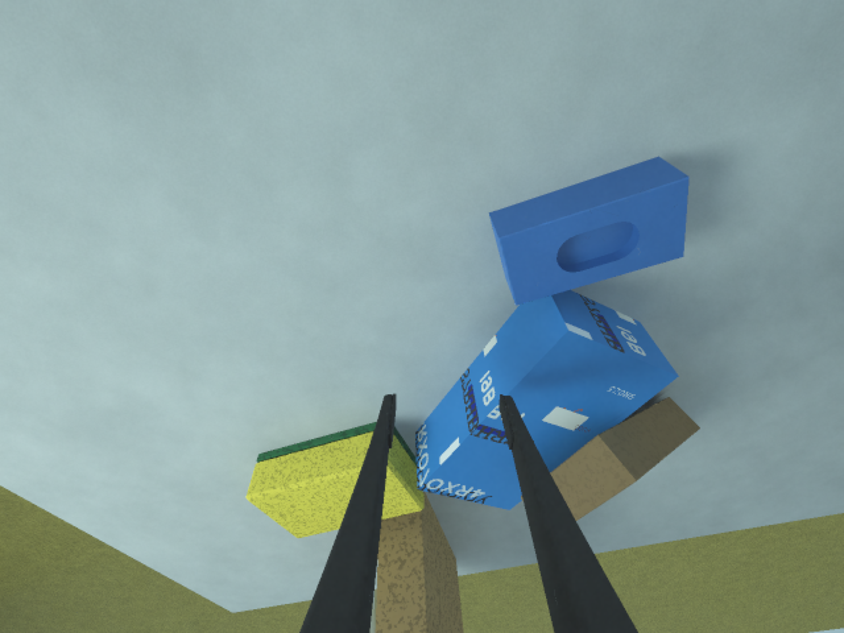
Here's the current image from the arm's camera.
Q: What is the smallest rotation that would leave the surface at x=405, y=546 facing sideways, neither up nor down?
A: 0 deg
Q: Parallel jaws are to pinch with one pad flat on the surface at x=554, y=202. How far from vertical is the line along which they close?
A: 90 deg
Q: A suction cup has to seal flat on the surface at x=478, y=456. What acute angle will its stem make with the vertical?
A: 0 deg
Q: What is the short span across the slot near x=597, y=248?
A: 0.02 metres
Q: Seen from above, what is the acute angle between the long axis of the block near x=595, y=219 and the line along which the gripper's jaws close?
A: 19 deg
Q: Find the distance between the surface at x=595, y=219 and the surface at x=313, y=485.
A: 0.21 metres
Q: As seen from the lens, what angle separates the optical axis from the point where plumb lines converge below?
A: 39 deg
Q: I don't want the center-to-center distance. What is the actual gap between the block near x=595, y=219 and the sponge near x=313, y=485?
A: 0.12 metres
